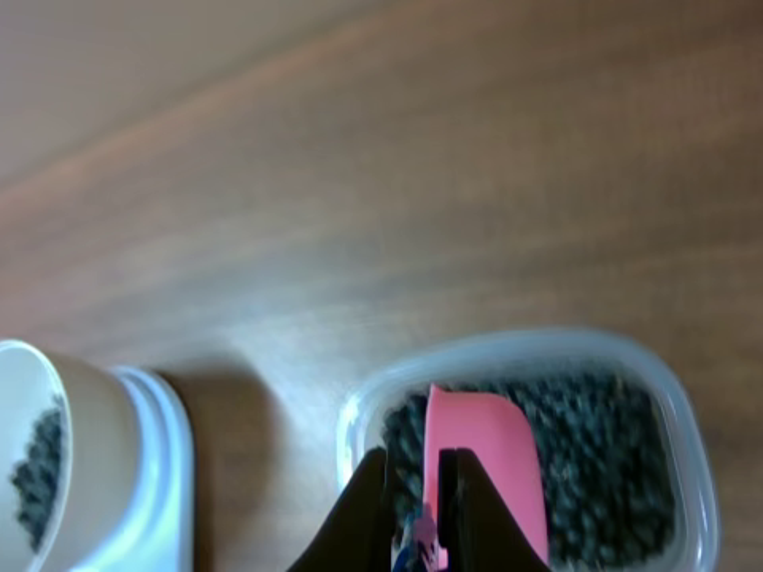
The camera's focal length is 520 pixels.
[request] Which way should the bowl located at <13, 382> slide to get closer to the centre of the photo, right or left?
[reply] right
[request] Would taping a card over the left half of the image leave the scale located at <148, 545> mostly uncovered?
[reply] no
